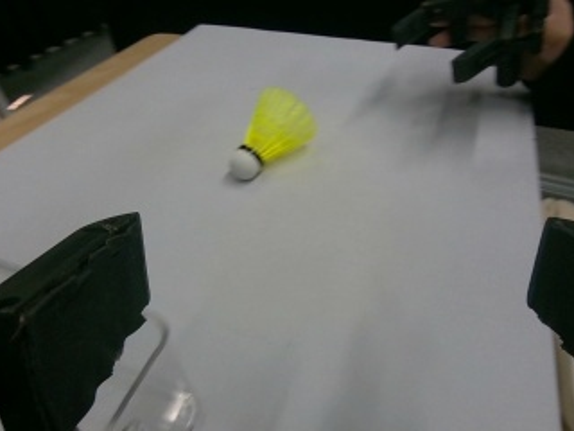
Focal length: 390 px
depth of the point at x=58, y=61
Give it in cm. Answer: 215.3 centimetres.
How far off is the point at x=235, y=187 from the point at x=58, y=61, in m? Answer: 2.318 metres.
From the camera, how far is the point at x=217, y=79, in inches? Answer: 19.6 inches.
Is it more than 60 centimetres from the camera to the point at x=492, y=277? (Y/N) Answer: N.
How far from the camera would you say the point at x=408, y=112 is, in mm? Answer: 423 millimetres.
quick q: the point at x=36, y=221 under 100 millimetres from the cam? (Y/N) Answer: N.
